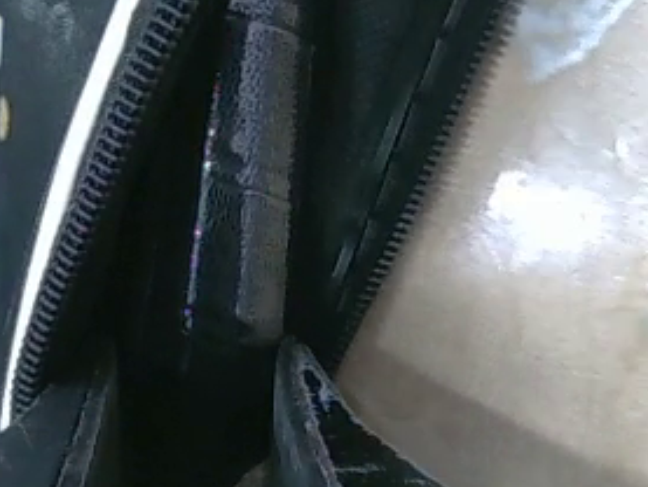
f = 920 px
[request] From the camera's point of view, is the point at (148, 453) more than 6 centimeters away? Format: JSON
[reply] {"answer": true}
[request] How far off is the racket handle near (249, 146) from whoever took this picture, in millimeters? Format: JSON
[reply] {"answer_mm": 134}
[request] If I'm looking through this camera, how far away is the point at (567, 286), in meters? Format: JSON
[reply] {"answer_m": 0.142}
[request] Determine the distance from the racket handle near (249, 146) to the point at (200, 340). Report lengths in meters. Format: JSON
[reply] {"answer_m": 0.030}
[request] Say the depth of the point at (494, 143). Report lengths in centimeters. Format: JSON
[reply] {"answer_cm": 14.5}
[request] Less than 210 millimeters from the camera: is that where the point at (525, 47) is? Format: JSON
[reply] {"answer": true}
